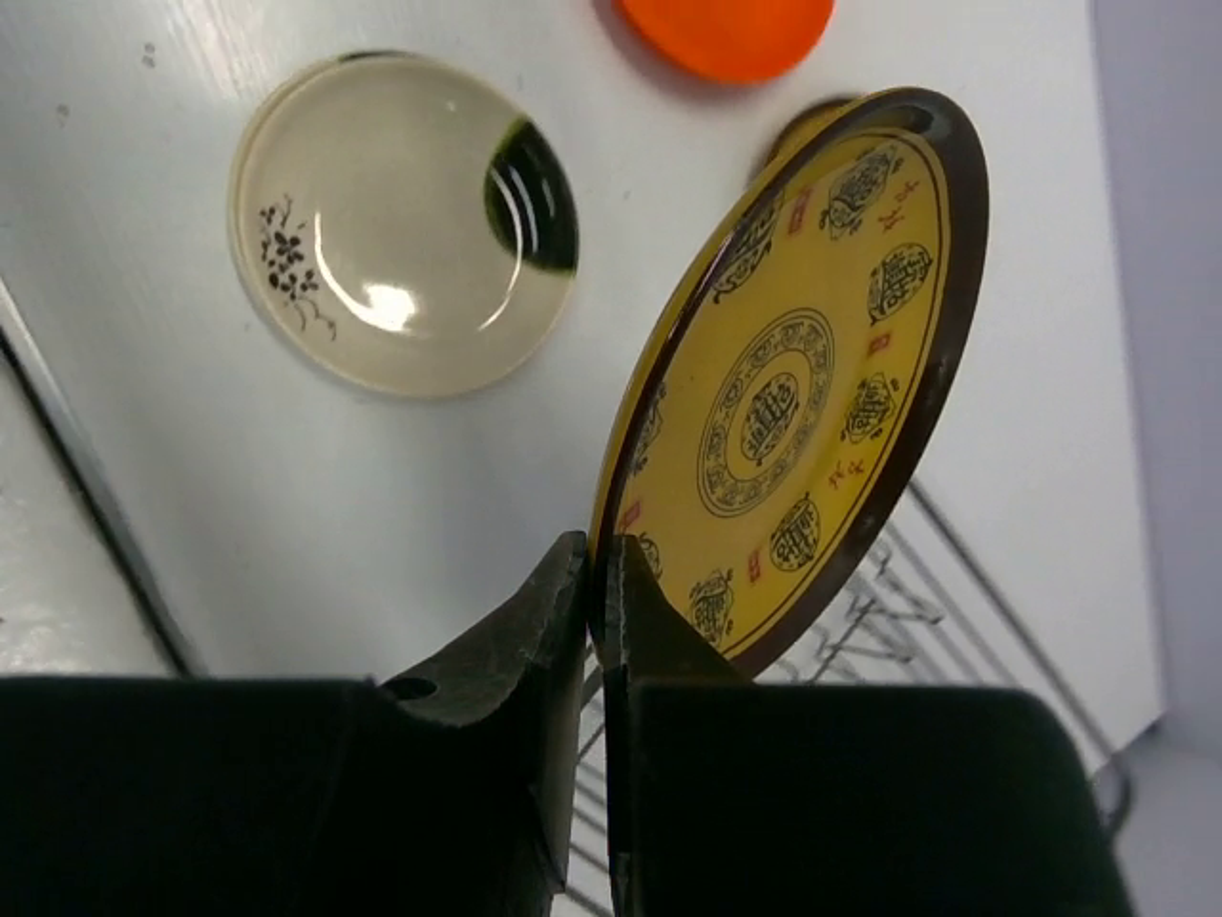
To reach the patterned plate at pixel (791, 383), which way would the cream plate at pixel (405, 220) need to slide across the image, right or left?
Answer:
Right
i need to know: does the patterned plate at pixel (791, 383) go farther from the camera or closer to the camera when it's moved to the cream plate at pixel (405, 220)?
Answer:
Farther
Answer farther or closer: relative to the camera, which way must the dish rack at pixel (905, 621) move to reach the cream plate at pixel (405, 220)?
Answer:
Closer
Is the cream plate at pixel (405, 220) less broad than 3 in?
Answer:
Nope
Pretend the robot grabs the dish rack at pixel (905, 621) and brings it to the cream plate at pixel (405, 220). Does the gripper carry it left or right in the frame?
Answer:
Left
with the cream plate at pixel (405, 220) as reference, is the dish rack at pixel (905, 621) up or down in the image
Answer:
Down
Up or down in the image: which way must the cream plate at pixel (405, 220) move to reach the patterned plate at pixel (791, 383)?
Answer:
Down
